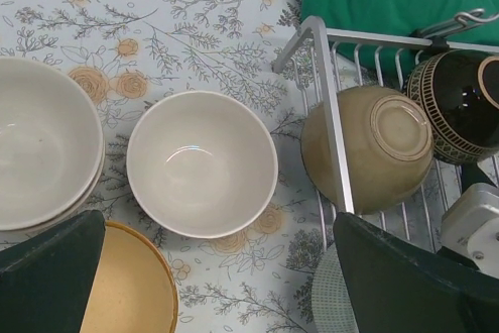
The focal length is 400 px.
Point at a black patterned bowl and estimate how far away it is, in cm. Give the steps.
Pixel: (470, 93)
Edge pixels: (449, 51), (495, 152)
Size in the image = sqrt((495 - 449)**2 + (152 - 51)**2) = 111 px
True size ~ 9.9 cm
Distance from the camera = focal length * true size / size in the image = 400 * 9.9 / 111 = 35.7 cm
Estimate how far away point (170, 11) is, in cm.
39.6
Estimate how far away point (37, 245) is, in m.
0.105
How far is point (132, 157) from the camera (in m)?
0.288
